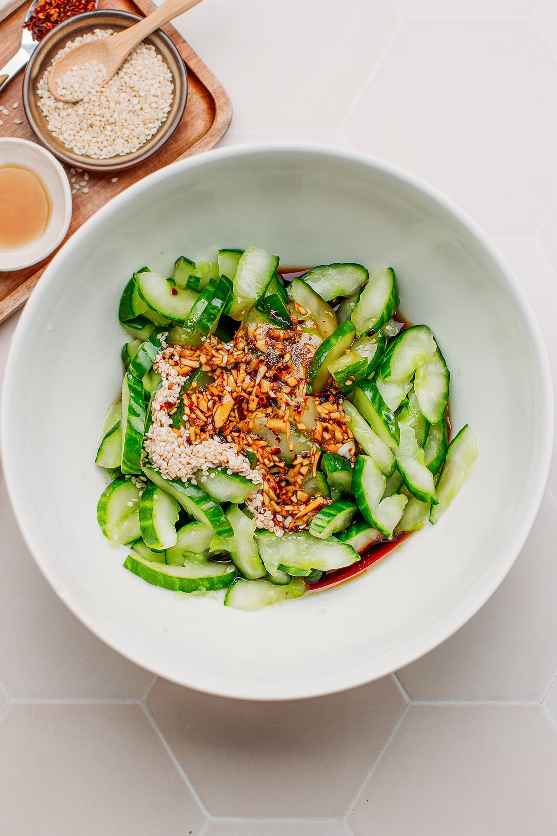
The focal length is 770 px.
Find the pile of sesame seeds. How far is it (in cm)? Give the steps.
Pixel: (110, 103)
Edge pixels: (48, 126), (170, 79)
Span in the image = √((170 − 48)² + (126 − 79)²) = 131 px
Physical span ≈ 7.3 cm
Distance from the camera = focal length × physical span / span in the image = 770 × 7.3 / 131 = 42.9 cm
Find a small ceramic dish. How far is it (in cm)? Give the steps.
Pixel: (82, 29)
Edge pixels: (29, 59), (180, 119)
Span in the image = √((180 − 29)² + (119 − 59)²) = 162 px
Physical span ≈ 9.0 cm
Distance from the camera = focal length × physical span / span in the image = 770 × 9.0 / 162 = 42.8 cm
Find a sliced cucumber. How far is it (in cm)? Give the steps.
Pixel: (181, 574)
Edge pixels: (124, 567), (232, 580)
Span in the image = √((232 − 124)² + (580 − 567)²) = 109 px
Physical span ≈ 5.3 cm
Distance from the camera = focal length × physical span / span in the image = 770 × 5.3 / 109 = 37.4 cm
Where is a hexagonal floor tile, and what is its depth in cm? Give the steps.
Pixel: (277, 747)
Edge pixels: (172, 747), (382, 745)
Span in the image = √((382 − 172)² + (747 − 745)²) = 210 px
Physical span ≈ 12.1 cm
Distance from the camera = focal length × physical span / span in the image = 770 × 12.1 / 210 = 44.4 cm
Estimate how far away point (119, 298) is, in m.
0.385
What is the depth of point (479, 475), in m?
0.378
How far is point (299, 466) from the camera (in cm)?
37.7
